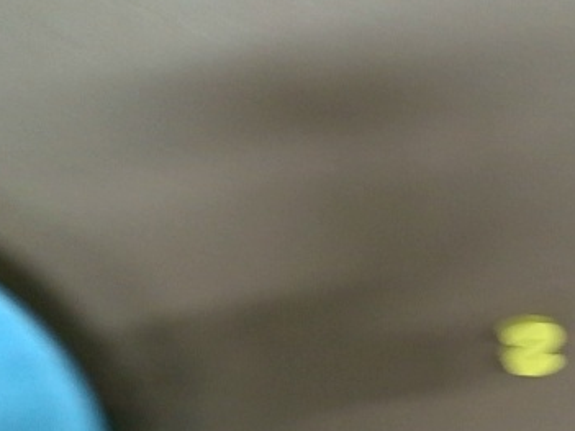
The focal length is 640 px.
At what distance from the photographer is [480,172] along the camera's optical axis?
0.745 ft

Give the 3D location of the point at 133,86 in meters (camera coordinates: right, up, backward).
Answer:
(-0.050, 0.042, -0.220)

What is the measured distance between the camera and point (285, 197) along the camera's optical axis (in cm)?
23.1

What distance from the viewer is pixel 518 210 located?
9.10 inches

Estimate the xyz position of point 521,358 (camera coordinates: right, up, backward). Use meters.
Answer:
(0.094, -0.057, -0.243)

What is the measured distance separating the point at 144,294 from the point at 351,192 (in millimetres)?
86

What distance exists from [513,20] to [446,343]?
0.123 metres

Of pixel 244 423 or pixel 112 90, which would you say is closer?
pixel 112 90

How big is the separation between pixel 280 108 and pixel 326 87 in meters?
0.017

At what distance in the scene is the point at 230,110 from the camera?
222mm

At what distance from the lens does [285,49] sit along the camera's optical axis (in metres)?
0.216

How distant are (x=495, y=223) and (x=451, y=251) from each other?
20mm

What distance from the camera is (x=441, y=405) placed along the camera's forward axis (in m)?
0.256

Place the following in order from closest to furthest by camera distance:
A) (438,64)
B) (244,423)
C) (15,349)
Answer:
(438,64) < (15,349) < (244,423)

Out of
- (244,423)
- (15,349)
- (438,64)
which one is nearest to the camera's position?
(438,64)

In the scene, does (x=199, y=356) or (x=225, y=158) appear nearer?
(x=225, y=158)

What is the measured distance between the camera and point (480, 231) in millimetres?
234

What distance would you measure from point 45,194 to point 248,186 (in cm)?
7.0

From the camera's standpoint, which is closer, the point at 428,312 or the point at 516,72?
the point at 516,72

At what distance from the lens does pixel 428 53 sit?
0.707 ft

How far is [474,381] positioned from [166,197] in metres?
0.142

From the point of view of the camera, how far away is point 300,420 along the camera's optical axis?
25.8 centimetres

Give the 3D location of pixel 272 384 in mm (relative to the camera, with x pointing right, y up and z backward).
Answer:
(-6, -68, -253)
